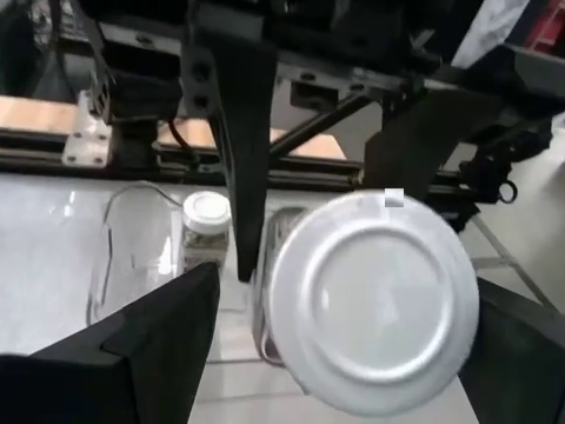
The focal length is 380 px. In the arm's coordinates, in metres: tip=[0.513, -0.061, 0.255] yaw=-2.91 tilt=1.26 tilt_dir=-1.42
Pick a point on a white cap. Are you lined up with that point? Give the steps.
White cap: at (205, 205)
Where the gripper would land if lowered straight down: below the picture
Gap right in the picture: about -0.057 m
Gap up in the picture: about 0.202 m
Picture right, in the arm's axes = (cos(yaw), sin(yaw)) = (cos(-2.91), sin(-2.91)) = (-0.973, -0.230)
Picture up, in the arm's axes = (-sin(yaw), cos(yaw)) = (0.230, -0.973)
Move = gap right * picture right + gap up * picture up = -0.057 * (-0.973, -0.230) + 0.202 * (0.230, -0.973) = (0.102, -0.183) m
Target = tip + move = (0.513, -0.061) + (0.102, -0.183) = (0.615, -0.244) m
Length of the move = sqrt(0.102^2 + (-0.183)^2) = 0.210 m
Lined up (within 0.02 m)? 0.210 >= 0.02, so no
